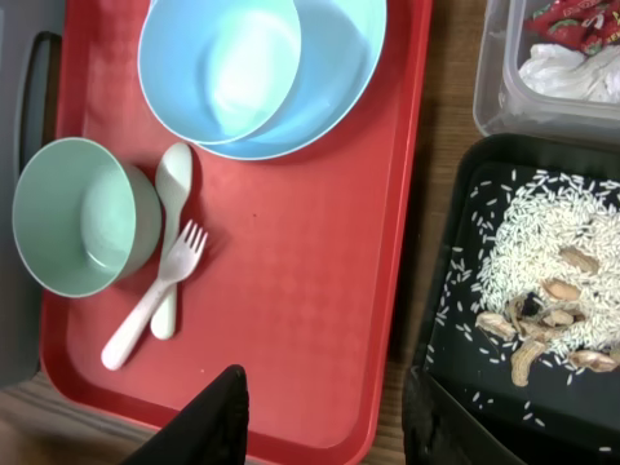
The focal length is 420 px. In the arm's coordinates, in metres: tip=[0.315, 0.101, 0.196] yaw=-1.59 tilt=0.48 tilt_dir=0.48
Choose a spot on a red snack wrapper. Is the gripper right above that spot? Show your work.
Red snack wrapper: at (584, 25)
Spot straight below the gripper: (395, 282)
Offset right in the image ≈ 0.106 m
Offset up in the image ≈ 0.149 m
Image right, in the arm's axes = (cos(yaw), sin(yaw)) = (cos(-1.59), sin(-1.59)) = (-0.019, -1.000)
Image up, in the arm's axes = (-sin(yaw), cos(yaw)) = (1.000, -0.019)
Move = offset right * image right + offset up * image up = 0.106 * (-0.019, -1.000) + 0.149 * (1.000, -0.019) = (0.147, -0.109) m
Goal = tip + move = (0.315, 0.101) + (0.147, -0.109) = (0.462, -0.008) m
Distance to move = sqrt(0.147^2 + (-0.109)^2) = 0.183 m
Lined up (within 0.02 m)? 0.183 >= 0.02, so no
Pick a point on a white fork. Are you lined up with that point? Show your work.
White fork: at (180, 262)
Spot straight below the gripper: (395, 282)
Offset right in the image ≈ -0.166 m
Offset up in the image ≈ 0.007 m
Image right, in the arm's axes = (cos(yaw), sin(yaw)) = (cos(-1.59), sin(-1.59)) = (-0.019, -1.000)
Image up, in the arm's axes = (-sin(yaw), cos(yaw)) = (1.000, -0.019)
Move = offset right * image right + offset up * image up = -0.166 * (-0.019, -1.000) + 0.007 * (1.000, -0.019) = (0.010, 0.166) m
Goal = tip + move = (0.315, 0.101) + (0.010, 0.166) = (0.325, 0.267) m
Distance to move = sqrt(0.010^2 + 0.166^2) = 0.166 m
Lined up (within 0.02 m)? 0.166 >= 0.02, so no
